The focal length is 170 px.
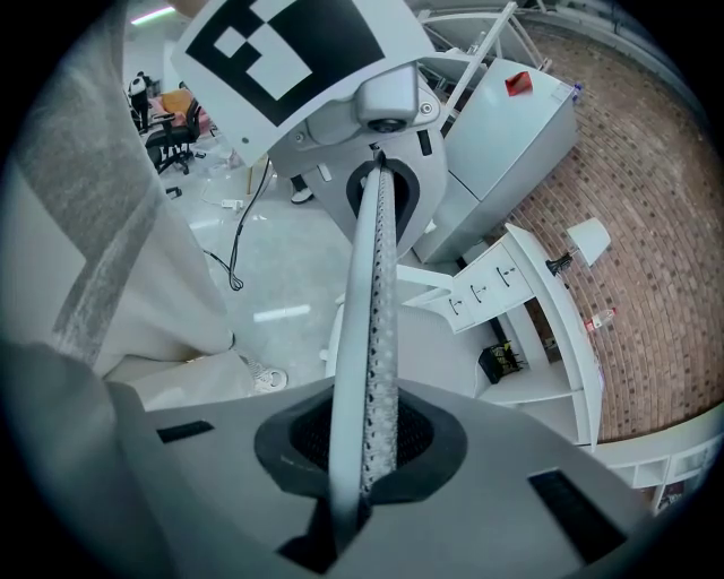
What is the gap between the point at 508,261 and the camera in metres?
0.683

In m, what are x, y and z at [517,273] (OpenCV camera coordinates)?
(0.728, -0.084, 0.650)

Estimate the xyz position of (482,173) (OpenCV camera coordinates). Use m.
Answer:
(0.675, -0.671, 0.747)

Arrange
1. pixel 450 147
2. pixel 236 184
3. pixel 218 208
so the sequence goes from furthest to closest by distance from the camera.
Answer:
pixel 236 184 > pixel 218 208 > pixel 450 147

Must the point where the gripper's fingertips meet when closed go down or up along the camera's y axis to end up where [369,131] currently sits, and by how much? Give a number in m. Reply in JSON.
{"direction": "up", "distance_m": 0.139}

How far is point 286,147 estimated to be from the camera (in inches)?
3.06

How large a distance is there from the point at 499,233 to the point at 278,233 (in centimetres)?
175.6

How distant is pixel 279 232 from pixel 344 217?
116.4cm

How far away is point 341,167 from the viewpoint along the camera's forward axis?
3.62 inches

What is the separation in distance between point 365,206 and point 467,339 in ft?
4.616

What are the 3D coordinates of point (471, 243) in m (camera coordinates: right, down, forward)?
(0.944, -0.416, 1.341)

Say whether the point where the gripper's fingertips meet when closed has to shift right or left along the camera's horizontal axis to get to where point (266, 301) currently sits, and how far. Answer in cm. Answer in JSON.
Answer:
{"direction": "left", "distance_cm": 51.7}

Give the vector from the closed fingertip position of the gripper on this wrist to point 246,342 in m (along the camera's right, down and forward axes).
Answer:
(-0.566, 0.196, 0.605)

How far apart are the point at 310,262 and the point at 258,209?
649mm

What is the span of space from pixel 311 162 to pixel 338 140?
0.87 inches

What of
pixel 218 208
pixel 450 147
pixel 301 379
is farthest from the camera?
pixel 218 208

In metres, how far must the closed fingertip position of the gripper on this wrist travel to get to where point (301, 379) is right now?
0.772

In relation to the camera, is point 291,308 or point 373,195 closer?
point 373,195

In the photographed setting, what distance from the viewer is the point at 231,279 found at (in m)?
0.819

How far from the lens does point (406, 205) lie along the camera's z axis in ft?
0.364

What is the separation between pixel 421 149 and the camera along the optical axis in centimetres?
8.0

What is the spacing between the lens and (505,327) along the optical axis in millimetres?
1211

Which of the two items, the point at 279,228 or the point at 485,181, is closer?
the point at 485,181

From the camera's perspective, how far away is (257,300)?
824mm

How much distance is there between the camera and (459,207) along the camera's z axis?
0.945 meters

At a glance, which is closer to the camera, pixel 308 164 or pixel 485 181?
pixel 308 164

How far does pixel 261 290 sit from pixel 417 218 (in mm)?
955
